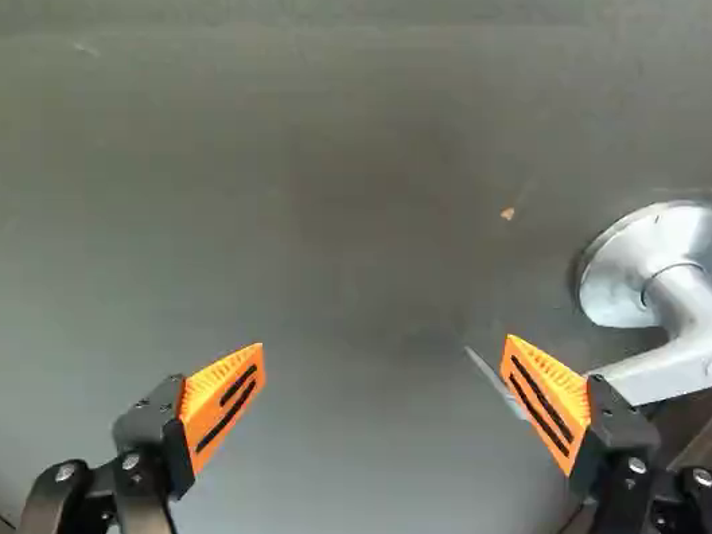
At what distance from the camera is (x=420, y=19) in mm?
142

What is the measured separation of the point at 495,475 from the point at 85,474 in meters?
0.332

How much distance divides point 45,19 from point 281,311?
19.6 centimetres

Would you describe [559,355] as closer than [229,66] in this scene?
No

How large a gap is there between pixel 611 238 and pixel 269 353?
24.2 centimetres

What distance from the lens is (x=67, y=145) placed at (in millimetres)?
194

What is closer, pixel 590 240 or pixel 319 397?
pixel 590 240

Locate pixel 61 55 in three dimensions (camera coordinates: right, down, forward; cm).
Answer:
(-15.0, -10.7, 17.0)

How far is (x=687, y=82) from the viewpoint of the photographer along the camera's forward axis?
0.445 ft

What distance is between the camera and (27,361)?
30.3cm

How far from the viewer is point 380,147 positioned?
17.0cm

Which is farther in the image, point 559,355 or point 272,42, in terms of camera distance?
point 559,355

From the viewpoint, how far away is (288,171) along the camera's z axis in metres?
0.183

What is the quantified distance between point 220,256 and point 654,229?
0.256m

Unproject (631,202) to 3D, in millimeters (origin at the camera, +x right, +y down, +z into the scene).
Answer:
(150, -35, 164)

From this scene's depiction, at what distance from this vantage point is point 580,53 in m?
0.138

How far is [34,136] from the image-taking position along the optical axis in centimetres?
19.4
